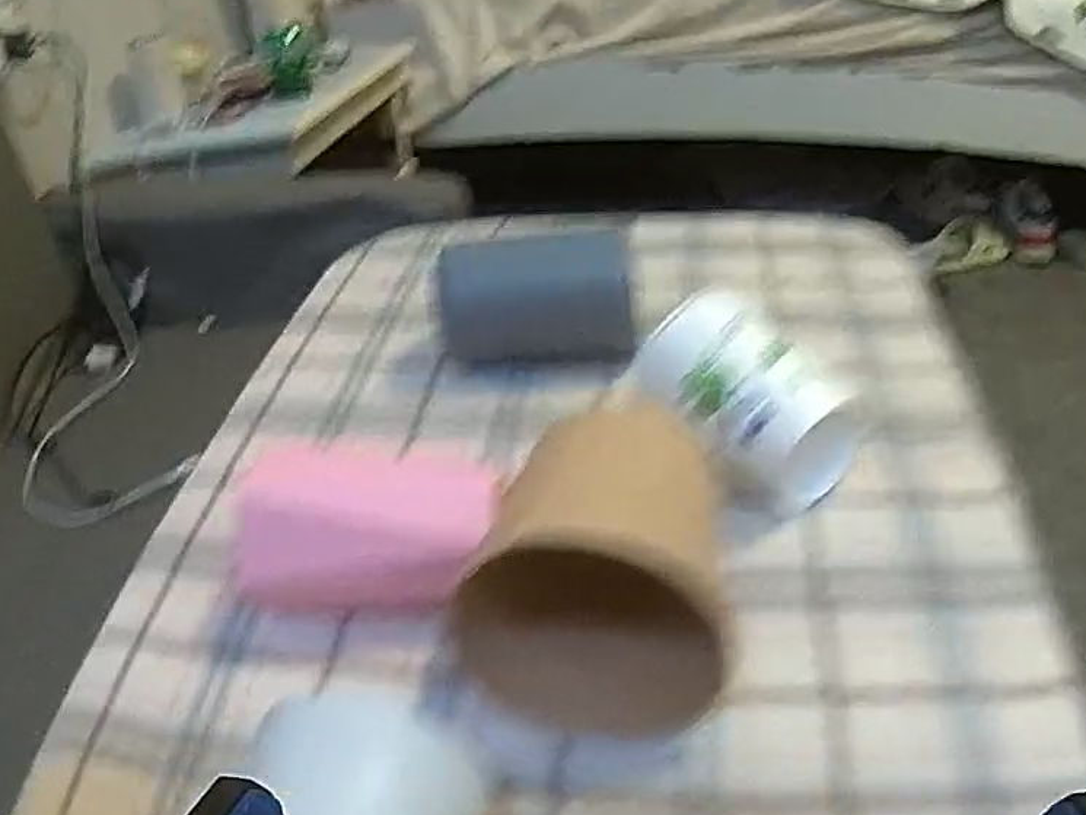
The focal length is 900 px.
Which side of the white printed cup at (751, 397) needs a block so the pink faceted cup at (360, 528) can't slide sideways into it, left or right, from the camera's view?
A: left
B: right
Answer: A
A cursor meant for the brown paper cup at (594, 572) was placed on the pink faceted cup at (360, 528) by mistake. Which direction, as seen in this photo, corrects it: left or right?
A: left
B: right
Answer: B
